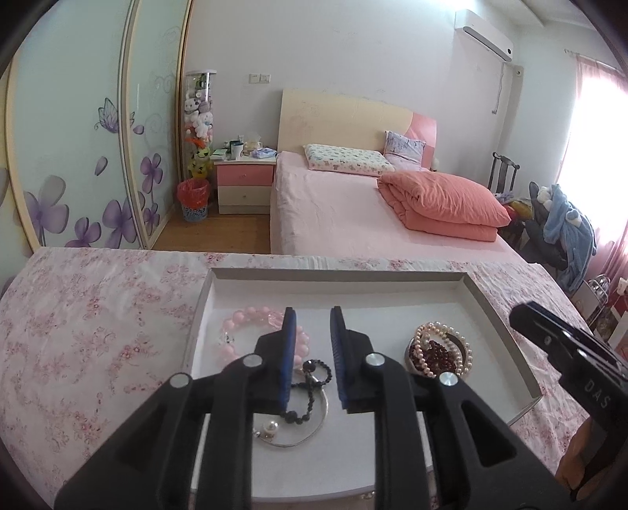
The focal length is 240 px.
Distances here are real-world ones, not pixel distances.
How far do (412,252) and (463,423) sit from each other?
3.225 ft

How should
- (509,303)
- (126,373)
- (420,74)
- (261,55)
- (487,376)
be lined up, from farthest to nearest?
1. (420,74)
2. (261,55)
3. (509,303)
4. (487,376)
5. (126,373)

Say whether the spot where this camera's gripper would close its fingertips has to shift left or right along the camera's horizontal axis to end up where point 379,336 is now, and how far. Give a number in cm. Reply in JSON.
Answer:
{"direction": "right", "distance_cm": 6.7}

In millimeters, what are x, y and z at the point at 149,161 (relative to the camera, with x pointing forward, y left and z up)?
(1233, 1082, 627)

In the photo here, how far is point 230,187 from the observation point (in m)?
1.70

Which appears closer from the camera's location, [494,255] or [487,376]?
[487,376]

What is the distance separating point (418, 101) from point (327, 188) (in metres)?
1.46

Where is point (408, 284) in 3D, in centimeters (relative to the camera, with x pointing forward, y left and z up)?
(27.3, -11.4, -3.4)

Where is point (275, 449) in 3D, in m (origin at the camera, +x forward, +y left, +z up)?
(0.130, 0.027, -0.138)

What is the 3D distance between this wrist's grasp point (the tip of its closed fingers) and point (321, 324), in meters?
0.11

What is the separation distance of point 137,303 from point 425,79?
2.54 meters

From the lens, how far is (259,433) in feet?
0.44

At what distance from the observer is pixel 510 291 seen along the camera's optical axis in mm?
316

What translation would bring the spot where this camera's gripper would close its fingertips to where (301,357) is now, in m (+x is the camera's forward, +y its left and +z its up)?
(0.060, 0.010, -0.051)

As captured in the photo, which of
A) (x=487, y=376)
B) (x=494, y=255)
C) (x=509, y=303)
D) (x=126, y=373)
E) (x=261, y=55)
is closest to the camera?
(x=126, y=373)

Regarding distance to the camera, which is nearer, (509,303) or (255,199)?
(509,303)

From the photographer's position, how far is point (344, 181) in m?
1.48

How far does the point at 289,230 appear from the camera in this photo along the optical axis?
0.97 meters

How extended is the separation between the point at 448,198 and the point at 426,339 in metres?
1.02

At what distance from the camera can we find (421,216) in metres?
1.05

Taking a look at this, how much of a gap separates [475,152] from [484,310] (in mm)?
2799

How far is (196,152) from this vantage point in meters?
1.63

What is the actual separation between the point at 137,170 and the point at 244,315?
1.45m

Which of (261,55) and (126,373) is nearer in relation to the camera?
(126,373)

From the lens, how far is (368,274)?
25.9 cm

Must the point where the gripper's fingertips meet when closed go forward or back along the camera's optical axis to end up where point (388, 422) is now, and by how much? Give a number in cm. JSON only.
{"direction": "back", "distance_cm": 8.2}

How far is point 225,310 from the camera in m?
0.23
